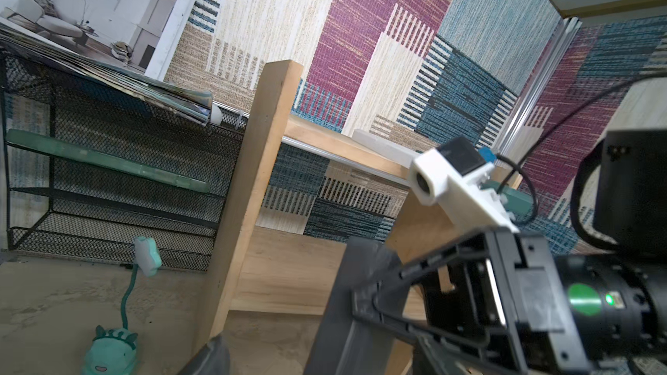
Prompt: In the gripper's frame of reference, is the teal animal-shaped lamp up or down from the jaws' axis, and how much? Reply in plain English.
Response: The gripper's vertical error to the teal animal-shaped lamp, expressed in its own frame, is 24.6 centimeters down.

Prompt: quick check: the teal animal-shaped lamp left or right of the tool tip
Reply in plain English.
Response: The teal animal-shaped lamp is positioned to the gripper's left.

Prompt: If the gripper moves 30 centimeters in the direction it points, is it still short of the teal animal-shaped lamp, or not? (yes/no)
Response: No.

